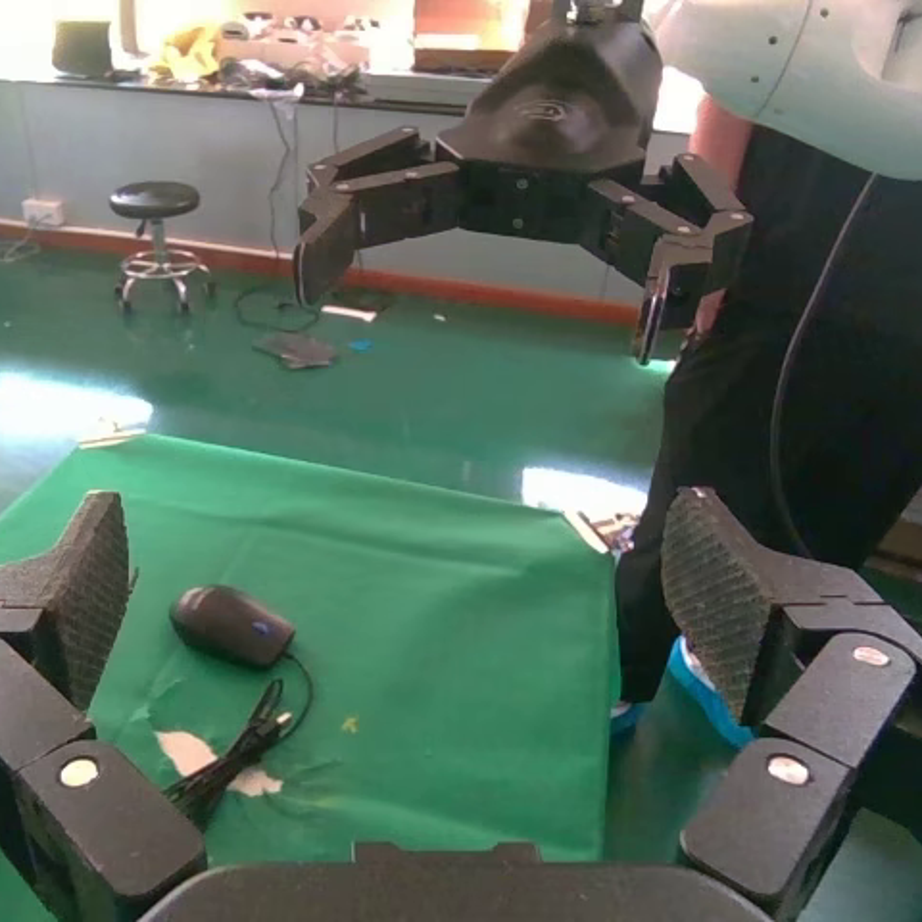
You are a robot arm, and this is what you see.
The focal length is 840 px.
The estimated width of the black oval mouse is 53 mm.
The object referred to as the black oval mouse is roughly 100 mm long.
